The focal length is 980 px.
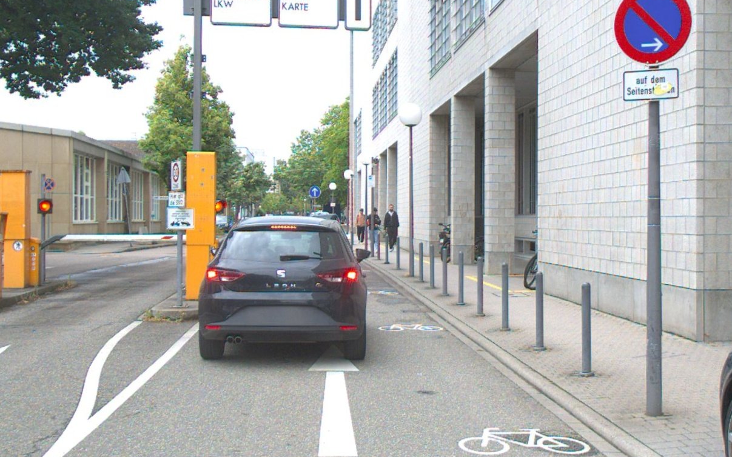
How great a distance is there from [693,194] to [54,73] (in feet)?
80.5

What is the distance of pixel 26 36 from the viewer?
98.7ft

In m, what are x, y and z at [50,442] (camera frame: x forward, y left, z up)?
(6.61, 2.09, -1.35)

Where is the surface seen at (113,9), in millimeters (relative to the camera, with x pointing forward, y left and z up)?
(26947, 6899, 5717)

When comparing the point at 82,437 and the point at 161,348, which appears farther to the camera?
the point at 161,348

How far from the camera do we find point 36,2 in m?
28.8

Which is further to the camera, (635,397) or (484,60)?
(484,60)

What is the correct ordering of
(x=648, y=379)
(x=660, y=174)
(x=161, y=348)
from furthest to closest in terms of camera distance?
(x=660, y=174) → (x=161, y=348) → (x=648, y=379)

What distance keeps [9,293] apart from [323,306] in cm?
934

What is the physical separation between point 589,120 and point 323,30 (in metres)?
4.85

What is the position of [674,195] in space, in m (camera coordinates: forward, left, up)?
(11.76, -3.73, 0.38)

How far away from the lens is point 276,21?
1653 cm

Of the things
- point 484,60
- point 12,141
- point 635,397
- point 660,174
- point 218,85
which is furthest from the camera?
point 218,85

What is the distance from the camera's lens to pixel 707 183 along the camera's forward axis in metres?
11.0

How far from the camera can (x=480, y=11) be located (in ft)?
88.7

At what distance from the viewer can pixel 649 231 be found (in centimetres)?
1260

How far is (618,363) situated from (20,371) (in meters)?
5.73

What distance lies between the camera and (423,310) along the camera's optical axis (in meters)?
15.8

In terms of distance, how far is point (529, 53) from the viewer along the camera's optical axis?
21.2m

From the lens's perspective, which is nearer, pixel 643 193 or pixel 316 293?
pixel 316 293

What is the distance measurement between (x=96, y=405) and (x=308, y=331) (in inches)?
92.5

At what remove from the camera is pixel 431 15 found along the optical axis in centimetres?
3397

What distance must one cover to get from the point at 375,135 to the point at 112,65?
3086 centimetres
